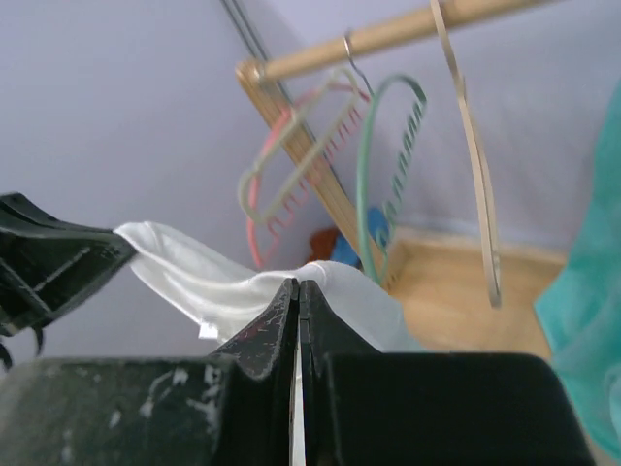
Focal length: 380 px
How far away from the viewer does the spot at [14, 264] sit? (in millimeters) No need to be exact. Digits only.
265
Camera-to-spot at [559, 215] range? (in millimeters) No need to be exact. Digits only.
763
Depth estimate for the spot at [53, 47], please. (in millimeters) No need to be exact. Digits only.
654
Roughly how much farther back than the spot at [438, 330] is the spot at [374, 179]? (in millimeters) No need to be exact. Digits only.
286
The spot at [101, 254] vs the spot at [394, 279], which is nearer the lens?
spot at [101, 254]
